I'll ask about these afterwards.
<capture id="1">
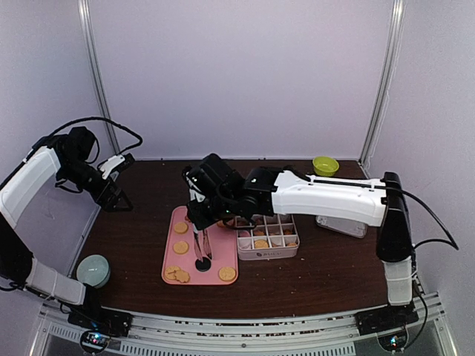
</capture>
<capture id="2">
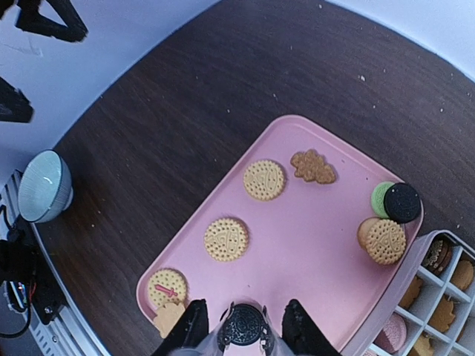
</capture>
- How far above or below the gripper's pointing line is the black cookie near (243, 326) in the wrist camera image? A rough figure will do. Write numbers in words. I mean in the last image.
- Down fifteen centimetres.
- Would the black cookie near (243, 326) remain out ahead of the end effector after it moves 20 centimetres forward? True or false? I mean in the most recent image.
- False.
